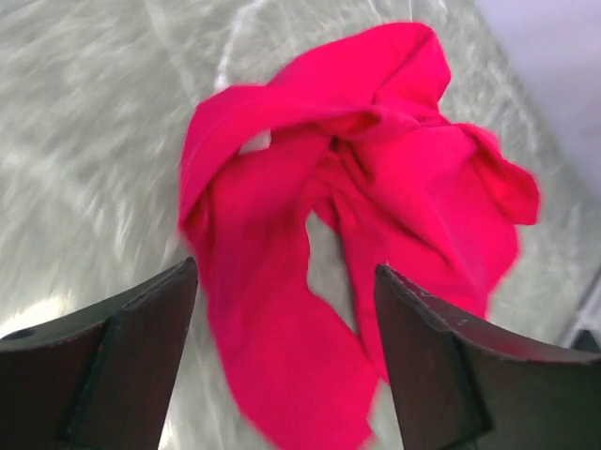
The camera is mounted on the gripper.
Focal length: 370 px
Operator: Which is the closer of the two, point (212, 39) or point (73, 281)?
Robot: Point (73, 281)
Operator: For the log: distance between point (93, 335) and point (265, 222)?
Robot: ~20.4 cm
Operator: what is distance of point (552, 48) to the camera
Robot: ~45.3 cm
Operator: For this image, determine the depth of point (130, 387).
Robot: ~9.3 cm
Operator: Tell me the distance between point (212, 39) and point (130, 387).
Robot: ~29.0 cm
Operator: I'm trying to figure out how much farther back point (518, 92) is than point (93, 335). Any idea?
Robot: ~39.5 cm
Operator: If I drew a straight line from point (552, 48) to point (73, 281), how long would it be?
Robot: ~57.2 cm
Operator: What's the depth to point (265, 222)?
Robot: ~27.8 cm
